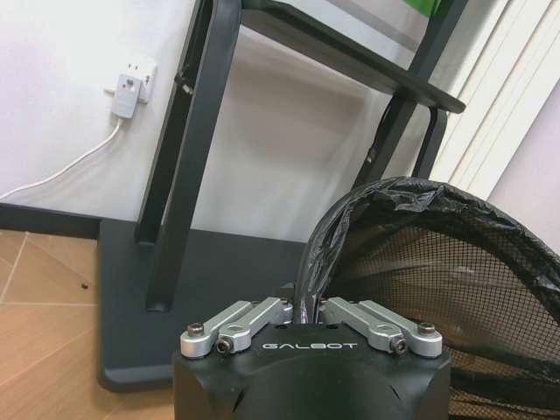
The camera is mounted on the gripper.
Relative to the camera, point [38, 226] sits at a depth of 76 cm.
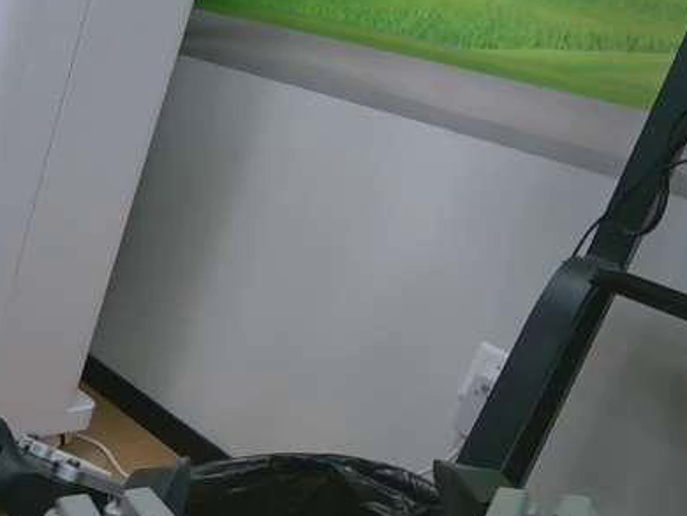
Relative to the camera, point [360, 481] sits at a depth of 33 cm.
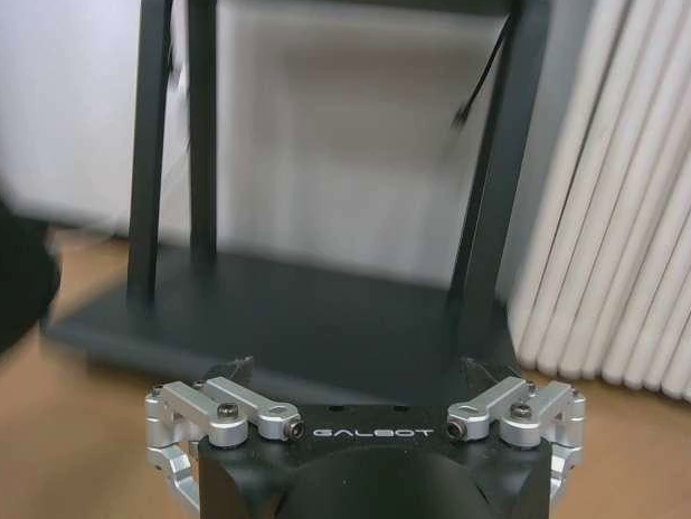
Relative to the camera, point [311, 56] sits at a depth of 83 cm.
